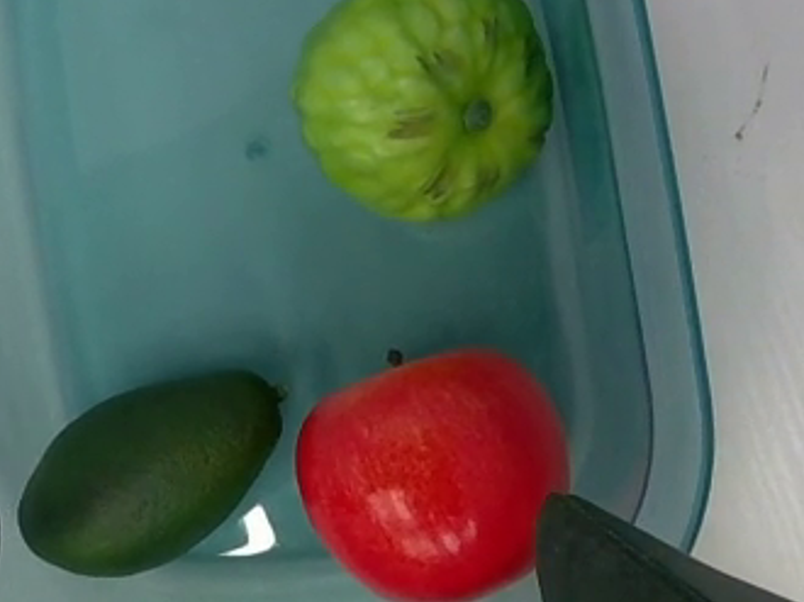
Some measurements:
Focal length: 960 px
How wide is the red apple from the gripper's point of view? Roughly is fine. Reply in plain English.

75 mm, roughly.

So how far away from us is the teal tray in this picture? Roughly is fine. Reply in plain English.

Estimated at 369 mm.

Give me the range from the camera to the food at (422, 96). Roughly is fine. Reply in plain English.

I'd say 257 mm.

camera to the red apple distance pls
Roughly is fine. Reply in plain English.

I'd estimate 254 mm.

